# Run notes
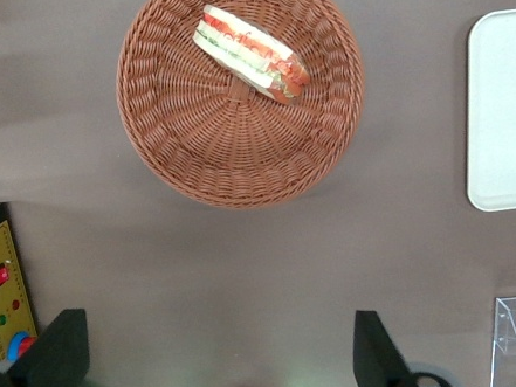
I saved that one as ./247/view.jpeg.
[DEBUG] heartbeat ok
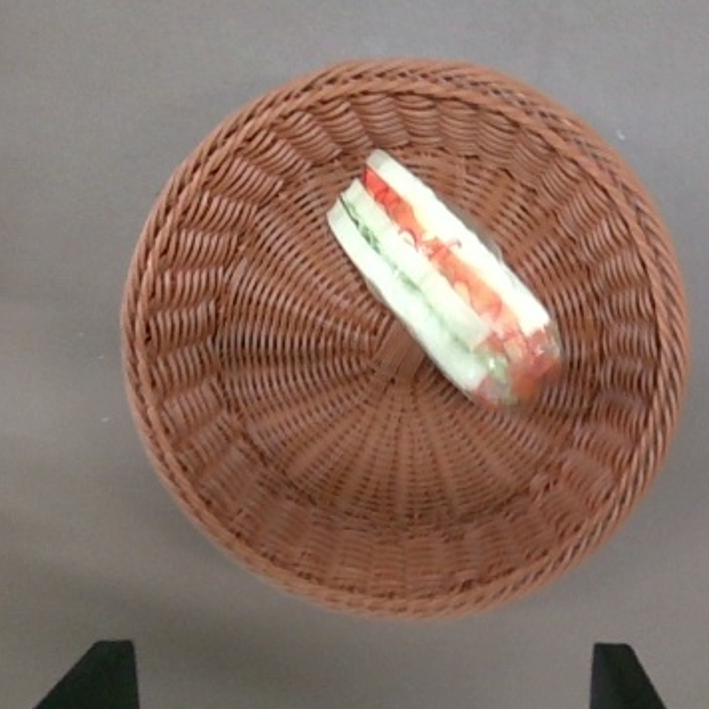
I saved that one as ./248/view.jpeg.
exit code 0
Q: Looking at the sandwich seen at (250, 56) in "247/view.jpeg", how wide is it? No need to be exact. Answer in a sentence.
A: My estimate is 2 inches.
